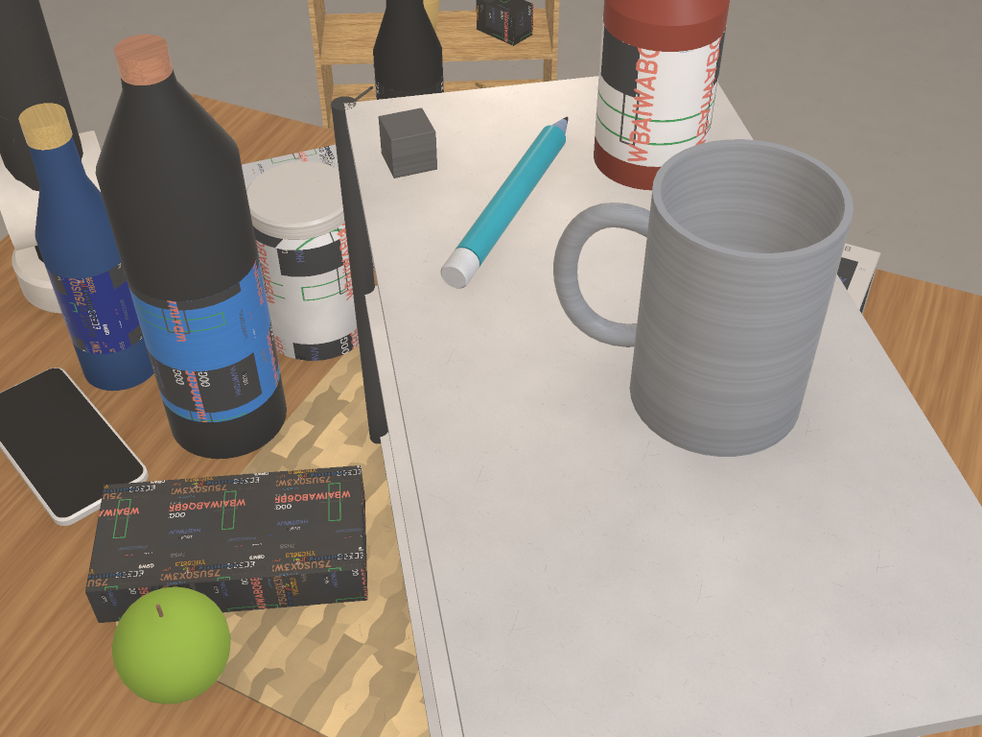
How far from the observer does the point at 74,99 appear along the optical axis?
9.574ft

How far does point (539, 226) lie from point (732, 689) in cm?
26.6

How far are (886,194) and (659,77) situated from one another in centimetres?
222.9

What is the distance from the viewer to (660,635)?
0.42 m

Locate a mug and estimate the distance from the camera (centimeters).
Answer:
(717,301), 42.4 centimeters

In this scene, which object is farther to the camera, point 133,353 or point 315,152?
point 315,152

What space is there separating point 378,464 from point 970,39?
2798 mm

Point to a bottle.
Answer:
(190, 258)

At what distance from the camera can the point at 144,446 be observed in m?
0.87

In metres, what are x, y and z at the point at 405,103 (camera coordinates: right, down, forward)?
(-0.049, -0.153, 0.671)

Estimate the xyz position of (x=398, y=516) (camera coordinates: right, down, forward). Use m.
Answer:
(-0.064, 0.103, 0.810)

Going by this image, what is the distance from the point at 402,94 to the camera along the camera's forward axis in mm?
1007

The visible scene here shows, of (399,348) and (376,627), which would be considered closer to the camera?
(399,348)

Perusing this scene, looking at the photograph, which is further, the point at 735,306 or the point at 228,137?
the point at 228,137

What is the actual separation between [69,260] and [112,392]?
13.2 centimetres

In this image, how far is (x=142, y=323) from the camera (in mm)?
785

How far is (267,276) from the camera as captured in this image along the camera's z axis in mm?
873

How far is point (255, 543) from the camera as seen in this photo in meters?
0.76

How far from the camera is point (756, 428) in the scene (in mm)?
470
